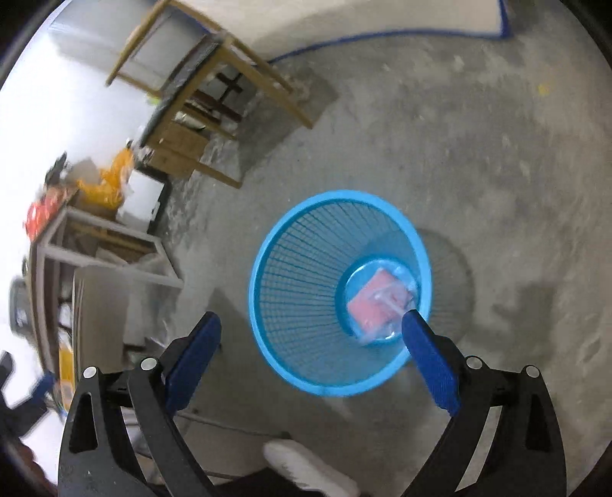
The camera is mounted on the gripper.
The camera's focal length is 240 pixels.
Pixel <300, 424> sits 0.503 m from the camera.
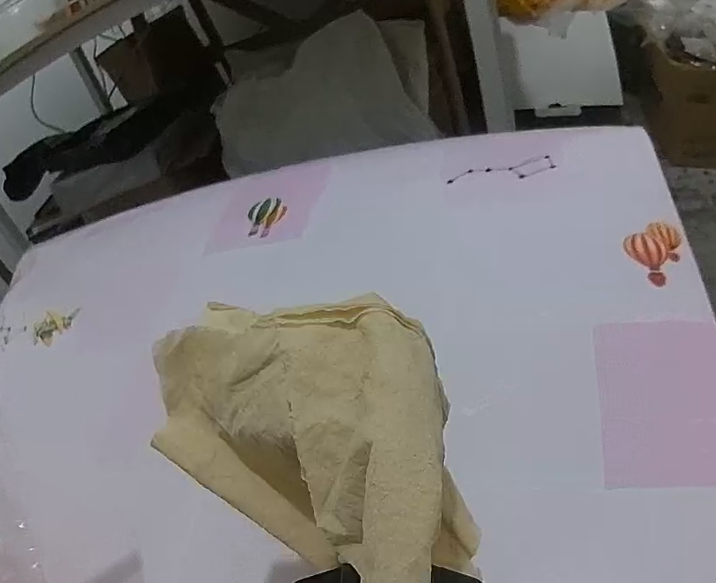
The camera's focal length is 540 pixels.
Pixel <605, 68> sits 1.323 m from the camera.
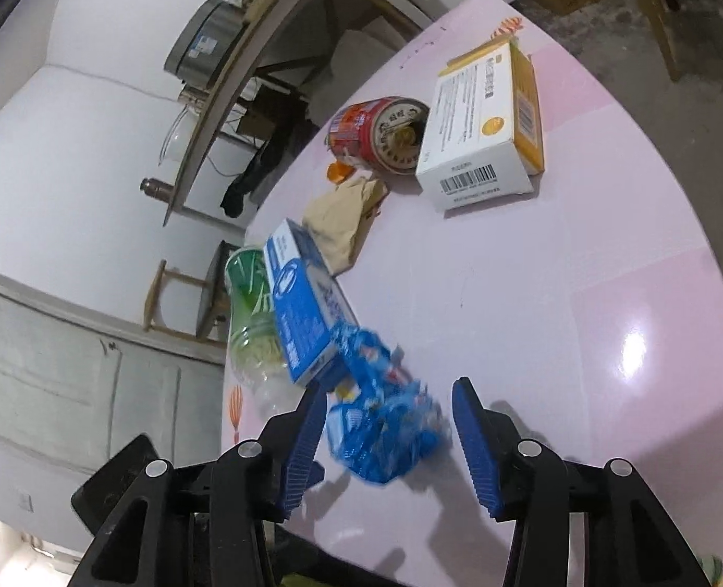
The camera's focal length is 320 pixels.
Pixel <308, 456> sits 0.088 m from the camera.
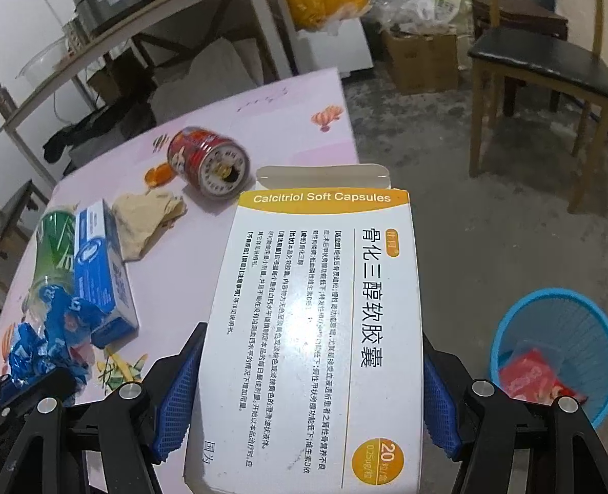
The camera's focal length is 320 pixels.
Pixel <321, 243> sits 0.108 m from the camera.
